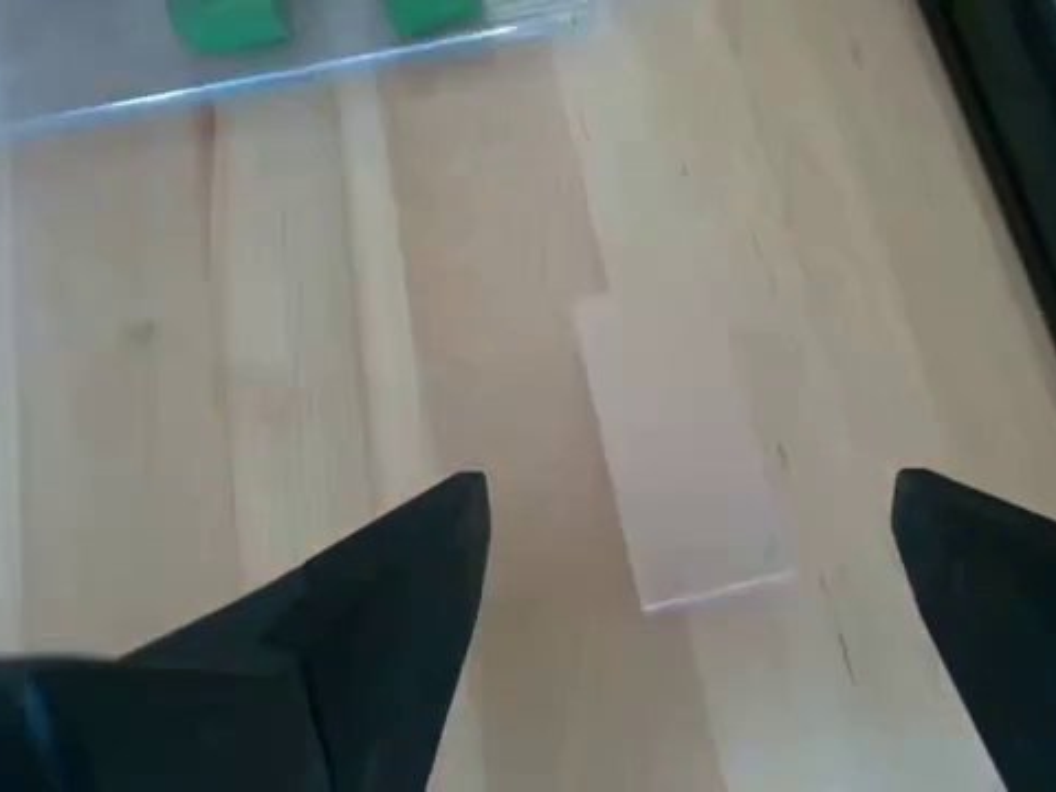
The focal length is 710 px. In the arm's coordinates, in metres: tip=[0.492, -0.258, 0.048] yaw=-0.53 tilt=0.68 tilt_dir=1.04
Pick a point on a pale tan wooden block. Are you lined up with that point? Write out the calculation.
Pale tan wooden block: at (678, 474)
Going straight down, the gripper lands at: (667, 536)
Offset right in the picture ≈ 0.003 m
Offset up in the picture ≈ 0.013 m
Picture right, in the arm's axes = (cos(yaw), sin(yaw)) = (cos(-0.53), sin(-0.53)) = (0.863, -0.506)
Picture up, in the arm's axes = (-sin(yaw), cos(yaw)) = (0.506, 0.863)
Move = offset right * picture right + offset up * picture up = 0.003 * (0.863, -0.506) + 0.013 * (0.506, 0.863) = (0.009, 0.010) m
Target = tip + move = (0.492, -0.258) + (0.009, 0.010) = (0.501, -0.248) m
Length of the move = sqrt(0.009^2 + 0.010^2) = 0.013 m
Lined up (within 0.02 m)? 0.013 < 0.02, so yes
